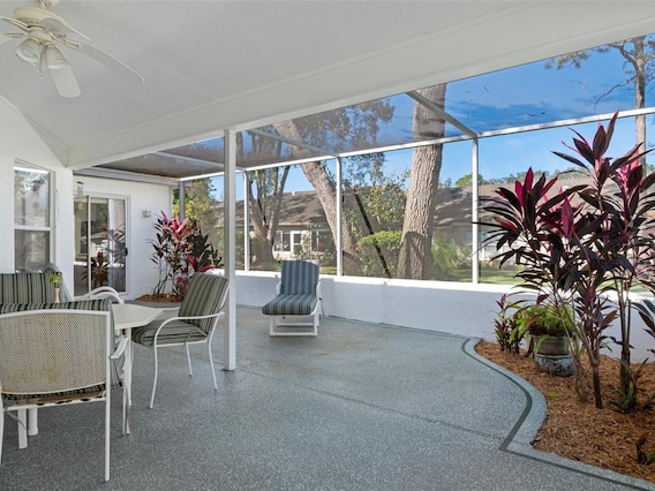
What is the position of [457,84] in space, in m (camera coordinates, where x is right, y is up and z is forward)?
(1.22, 1.51, 4.06)

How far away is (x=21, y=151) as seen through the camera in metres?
5.20

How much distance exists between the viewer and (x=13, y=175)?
5035mm

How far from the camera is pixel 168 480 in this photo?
2285 mm

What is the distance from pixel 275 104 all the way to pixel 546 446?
331 cm

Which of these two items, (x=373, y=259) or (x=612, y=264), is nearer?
(x=612, y=264)

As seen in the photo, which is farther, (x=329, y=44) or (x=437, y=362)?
(x=437, y=362)

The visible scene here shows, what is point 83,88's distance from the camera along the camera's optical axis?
440 cm

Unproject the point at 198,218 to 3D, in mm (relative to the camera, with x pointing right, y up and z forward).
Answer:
(-2859, 604, 9602)

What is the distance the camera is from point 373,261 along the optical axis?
23.6 ft

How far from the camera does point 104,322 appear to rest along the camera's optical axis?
7.30 ft

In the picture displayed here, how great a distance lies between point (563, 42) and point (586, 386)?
100 inches

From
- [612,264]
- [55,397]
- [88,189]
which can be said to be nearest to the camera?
[55,397]

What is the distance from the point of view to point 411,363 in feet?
14.5

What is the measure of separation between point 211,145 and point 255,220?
253 cm

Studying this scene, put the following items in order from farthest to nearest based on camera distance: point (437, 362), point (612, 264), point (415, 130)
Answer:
point (415, 130) → point (437, 362) → point (612, 264)

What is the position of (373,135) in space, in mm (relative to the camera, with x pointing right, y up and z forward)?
(618, 1496, 5874)

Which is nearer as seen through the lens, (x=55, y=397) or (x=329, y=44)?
(x=55, y=397)

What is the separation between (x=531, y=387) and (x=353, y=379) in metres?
1.50

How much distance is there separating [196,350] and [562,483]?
12.7 feet

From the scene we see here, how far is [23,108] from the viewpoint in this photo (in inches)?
201

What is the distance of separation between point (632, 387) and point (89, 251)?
852 cm

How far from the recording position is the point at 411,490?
219 centimetres
